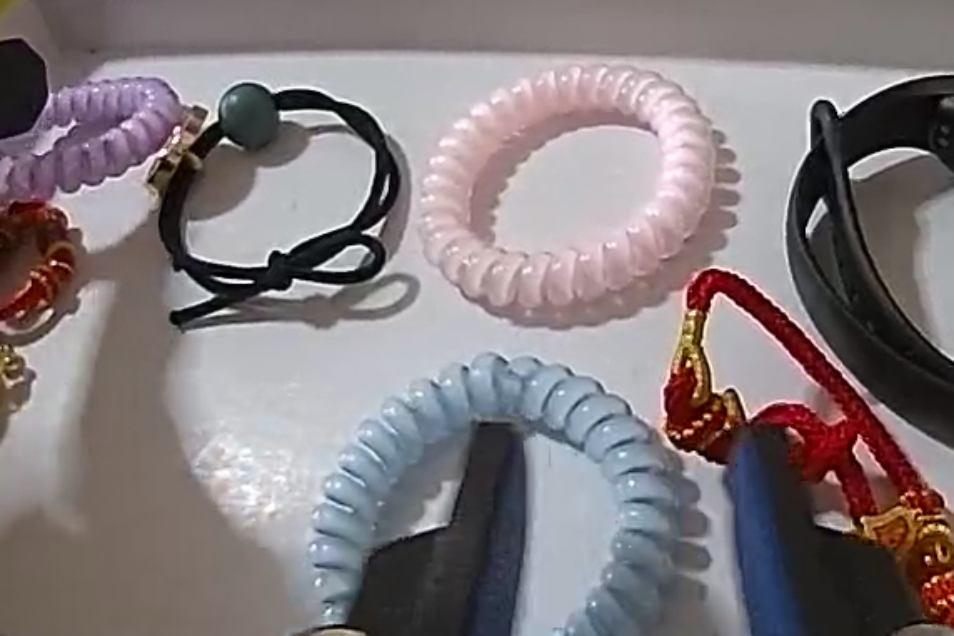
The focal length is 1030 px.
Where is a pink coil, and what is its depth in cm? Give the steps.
Pixel: (512, 279)
Edge pixels: (423, 241), (712, 133)
Apparent size = sqrt((712 - 423)^2 + (241 - 133)^2) = 309 px
Actual size: about 5.3 cm
Depth = focal length * actual size / apparent size = 1030 * 5.3 / 309 = 17.7 cm
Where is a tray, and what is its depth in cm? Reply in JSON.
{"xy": [114, 536], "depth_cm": 14.9}
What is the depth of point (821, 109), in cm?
16.1
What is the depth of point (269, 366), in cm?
16.7
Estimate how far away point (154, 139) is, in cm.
19.2
